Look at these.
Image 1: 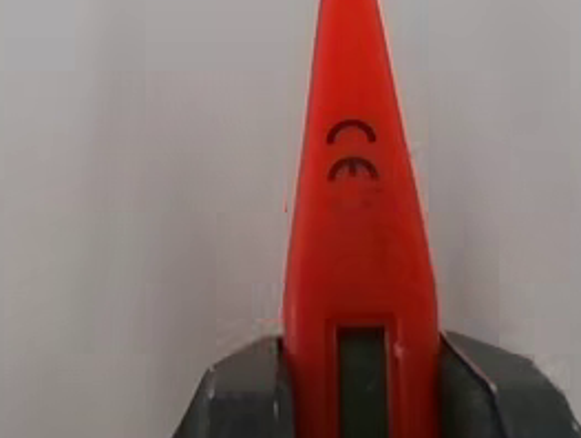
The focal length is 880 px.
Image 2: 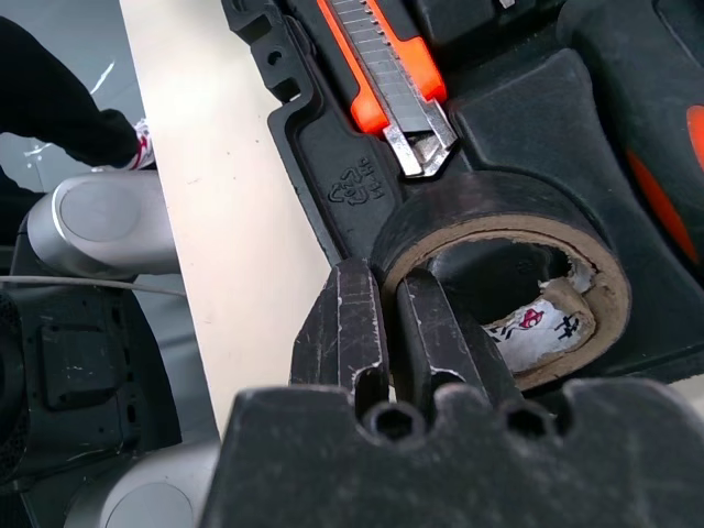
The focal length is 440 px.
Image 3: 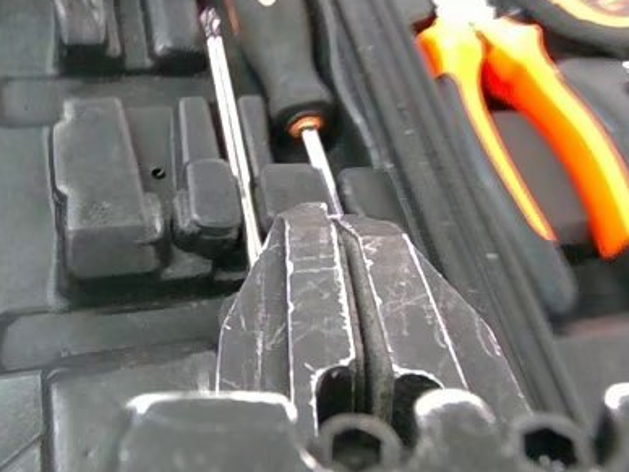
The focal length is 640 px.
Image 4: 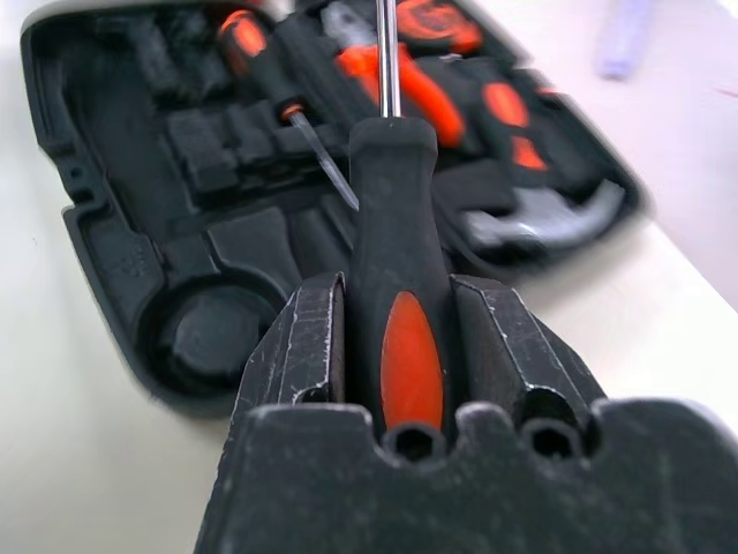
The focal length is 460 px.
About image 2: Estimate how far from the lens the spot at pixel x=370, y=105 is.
133 mm

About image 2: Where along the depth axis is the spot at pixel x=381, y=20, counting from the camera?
139 mm

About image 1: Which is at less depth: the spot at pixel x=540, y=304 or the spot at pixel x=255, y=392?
The spot at pixel x=255, y=392

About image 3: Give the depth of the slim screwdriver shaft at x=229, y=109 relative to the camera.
179 mm

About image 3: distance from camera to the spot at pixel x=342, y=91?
187 mm

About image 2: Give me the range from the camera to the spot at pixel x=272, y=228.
161 mm

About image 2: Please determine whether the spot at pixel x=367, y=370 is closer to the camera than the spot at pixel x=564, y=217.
Yes

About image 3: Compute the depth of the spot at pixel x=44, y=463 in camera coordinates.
122 mm

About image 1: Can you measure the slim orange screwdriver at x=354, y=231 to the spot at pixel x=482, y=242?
32 mm

